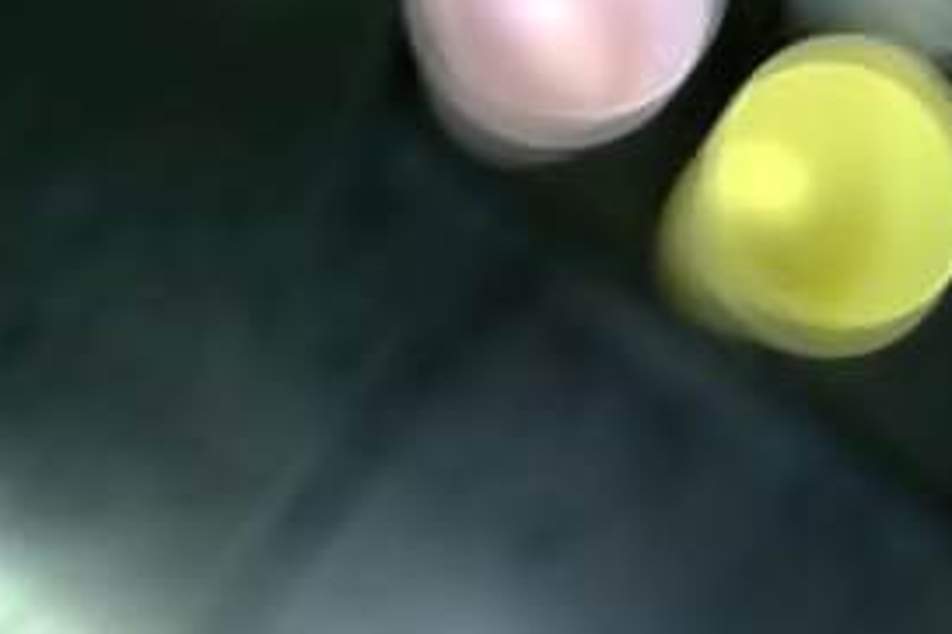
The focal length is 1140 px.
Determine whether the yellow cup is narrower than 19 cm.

yes

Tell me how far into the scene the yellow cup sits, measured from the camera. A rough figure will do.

about 31 cm

